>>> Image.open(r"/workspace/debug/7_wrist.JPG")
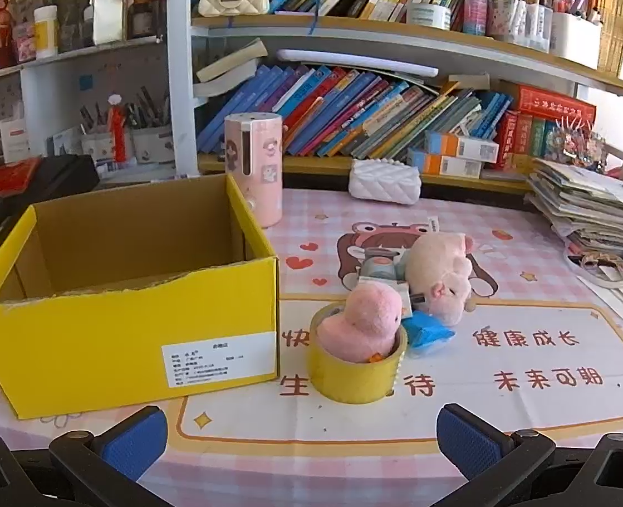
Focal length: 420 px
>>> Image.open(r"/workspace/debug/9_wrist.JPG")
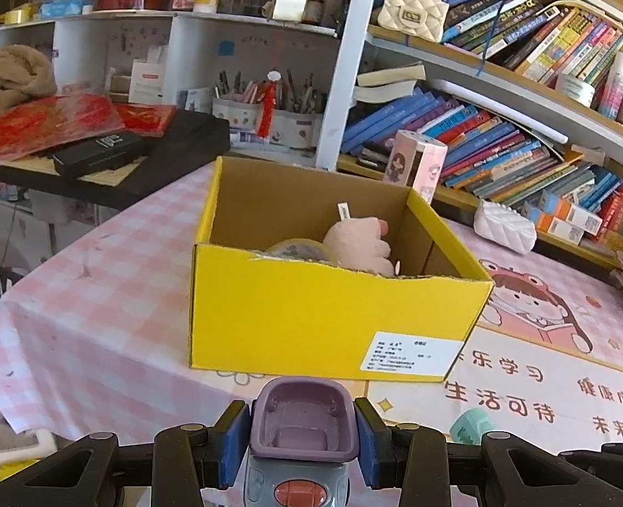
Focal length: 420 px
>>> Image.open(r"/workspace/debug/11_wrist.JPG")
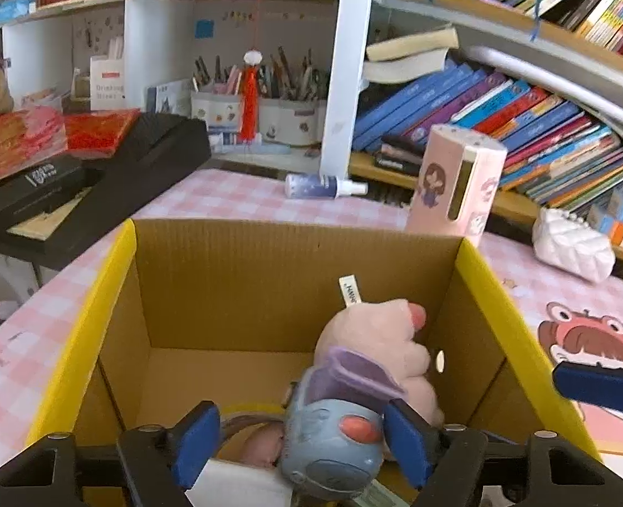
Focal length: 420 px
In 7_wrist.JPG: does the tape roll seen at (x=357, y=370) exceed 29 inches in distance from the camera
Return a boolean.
False

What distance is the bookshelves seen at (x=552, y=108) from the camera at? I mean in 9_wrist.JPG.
About 30.2 inches from the camera.

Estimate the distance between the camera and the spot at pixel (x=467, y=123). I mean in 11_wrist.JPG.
Roughly 23.8 inches from the viewpoint.

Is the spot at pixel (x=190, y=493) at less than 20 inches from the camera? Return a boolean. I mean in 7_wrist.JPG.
True

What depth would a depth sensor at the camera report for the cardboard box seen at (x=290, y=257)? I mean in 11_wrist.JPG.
I'd say 11.1 inches.

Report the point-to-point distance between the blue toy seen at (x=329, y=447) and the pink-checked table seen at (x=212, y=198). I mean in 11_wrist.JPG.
That's roughly 19.1 inches.

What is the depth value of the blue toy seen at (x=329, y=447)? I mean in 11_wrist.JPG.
Around 5.0 inches.

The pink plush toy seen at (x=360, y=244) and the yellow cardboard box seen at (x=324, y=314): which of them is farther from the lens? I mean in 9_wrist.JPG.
That would be the pink plush toy.

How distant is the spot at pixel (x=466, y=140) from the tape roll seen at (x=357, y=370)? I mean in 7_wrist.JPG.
Estimated: 24.2 inches.

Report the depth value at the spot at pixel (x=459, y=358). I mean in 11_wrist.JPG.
Estimated at 10.9 inches.

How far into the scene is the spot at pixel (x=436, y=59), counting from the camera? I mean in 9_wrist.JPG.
Roughly 30.1 inches from the viewpoint.

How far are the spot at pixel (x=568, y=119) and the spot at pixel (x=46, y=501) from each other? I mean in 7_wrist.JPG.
Around 40.5 inches, point to point.

